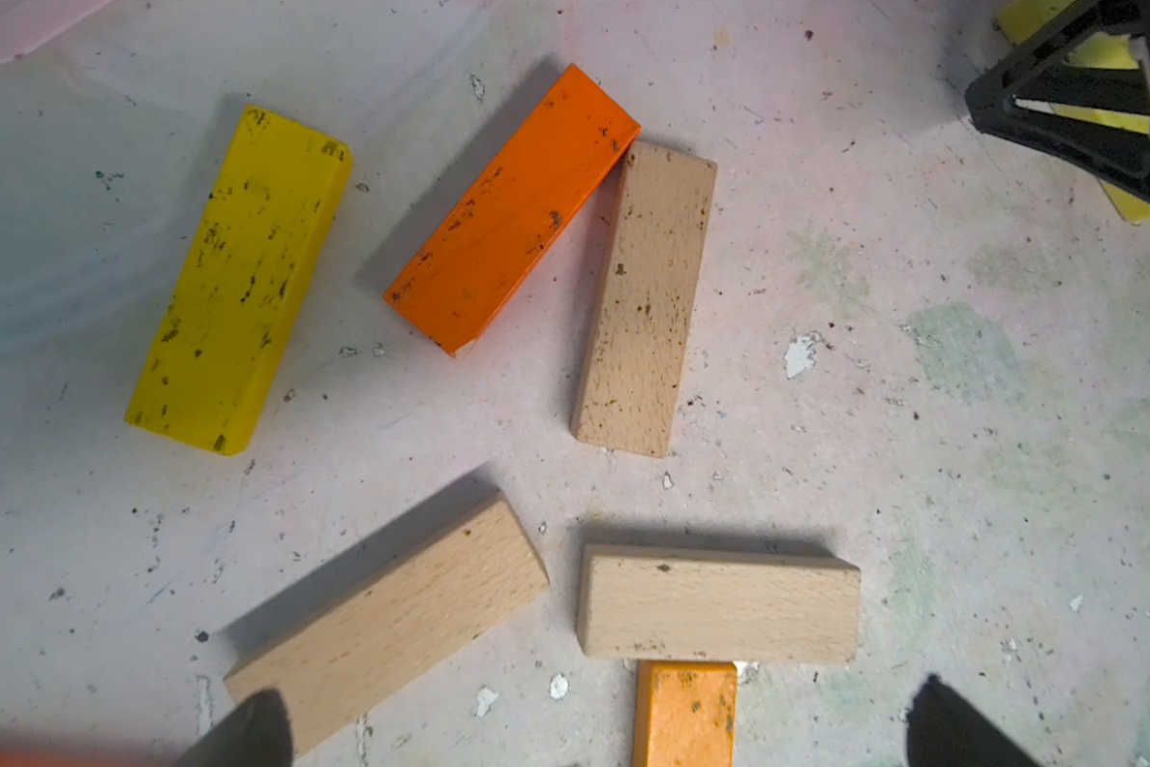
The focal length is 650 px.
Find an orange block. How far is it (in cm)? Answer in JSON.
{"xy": [531, 193], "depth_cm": 19.5}
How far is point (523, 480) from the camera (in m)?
0.206
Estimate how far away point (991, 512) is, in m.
0.232
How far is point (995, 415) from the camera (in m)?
0.233
